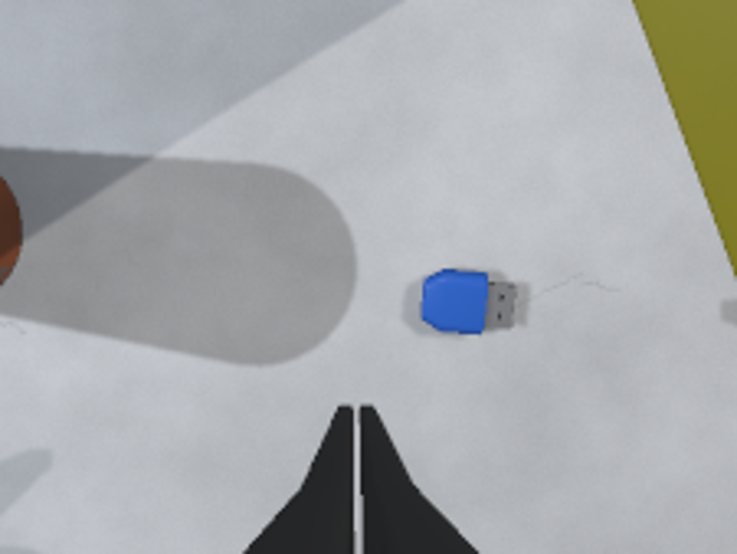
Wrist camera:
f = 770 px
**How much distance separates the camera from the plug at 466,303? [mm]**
244 millimetres from the camera.

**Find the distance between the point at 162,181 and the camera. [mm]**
The point at 162,181 sits about 245 millimetres away.

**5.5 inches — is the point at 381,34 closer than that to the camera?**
No.

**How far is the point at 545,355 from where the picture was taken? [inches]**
Roughly 10.1 inches.

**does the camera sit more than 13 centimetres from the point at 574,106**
Yes.

